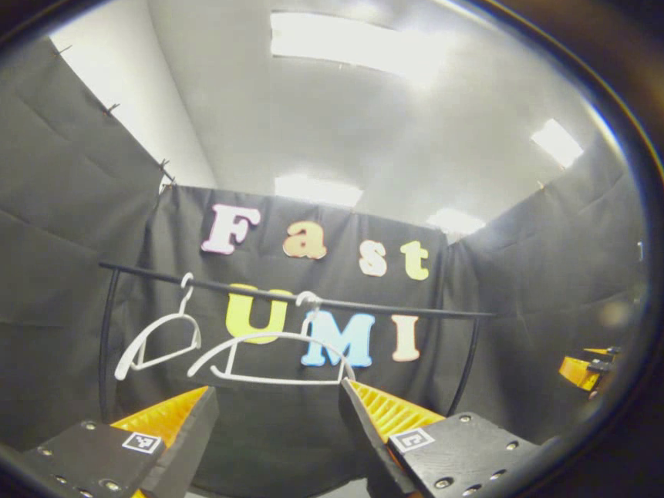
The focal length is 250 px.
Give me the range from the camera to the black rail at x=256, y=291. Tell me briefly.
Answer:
Looking through the camera, the black rail at x=256, y=291 is about 483 millimeters away.
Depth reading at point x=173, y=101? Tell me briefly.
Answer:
Seen from the camera, point x=173, y=101 lies at a depth of 1594 millimeters.
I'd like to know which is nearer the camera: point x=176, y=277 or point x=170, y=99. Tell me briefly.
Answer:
For point x=176, y=277 versus point x=170, y=99, closer to the camera is point x=176, y=277.
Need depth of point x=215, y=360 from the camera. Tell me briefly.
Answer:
From the viewpoint of this photo, point x=215, y=360 is 965 millimeters away.
